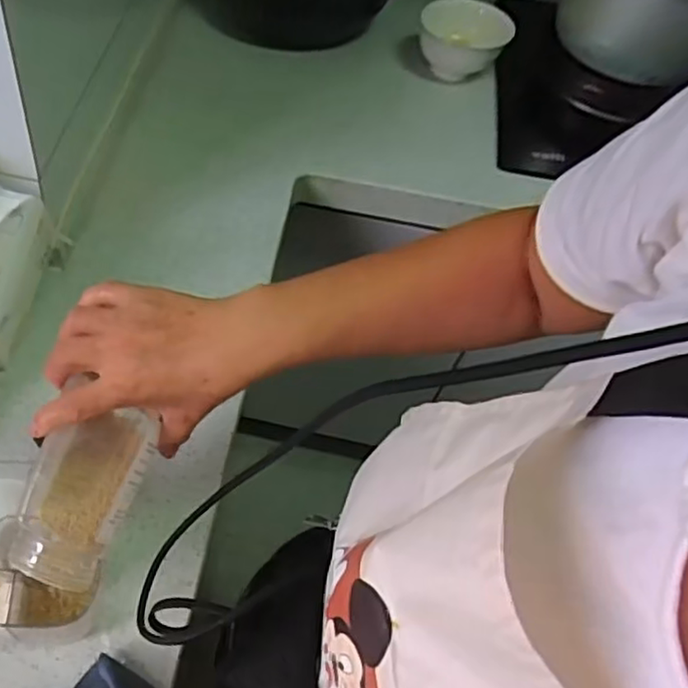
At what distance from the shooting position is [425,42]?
41.25 inches

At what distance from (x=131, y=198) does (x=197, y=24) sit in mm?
408

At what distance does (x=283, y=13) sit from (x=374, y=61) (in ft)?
0.527

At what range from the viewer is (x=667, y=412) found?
23.4 cm

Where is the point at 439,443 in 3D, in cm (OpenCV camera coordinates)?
(3.8, 4.8, 31.2)

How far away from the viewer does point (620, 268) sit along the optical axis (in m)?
0.289

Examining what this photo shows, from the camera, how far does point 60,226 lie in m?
0.686

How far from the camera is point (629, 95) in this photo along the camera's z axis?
3.253ft

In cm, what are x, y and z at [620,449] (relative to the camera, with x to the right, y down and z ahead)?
(8.8, 3.8, 24.8)

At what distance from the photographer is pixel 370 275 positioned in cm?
41.9

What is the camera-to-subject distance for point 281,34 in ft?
3.360

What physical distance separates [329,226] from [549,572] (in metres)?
0.775

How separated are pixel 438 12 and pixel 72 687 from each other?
0.990m

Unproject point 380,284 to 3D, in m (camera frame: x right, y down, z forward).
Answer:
(0.015, -0.032, 0.416)

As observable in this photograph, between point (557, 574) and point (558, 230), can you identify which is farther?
point (558, 230)

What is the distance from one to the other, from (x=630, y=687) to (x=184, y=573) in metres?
0.397

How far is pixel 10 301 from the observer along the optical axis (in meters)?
0.589

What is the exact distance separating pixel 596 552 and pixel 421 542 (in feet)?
0.183

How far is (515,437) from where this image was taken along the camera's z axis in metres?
0.278
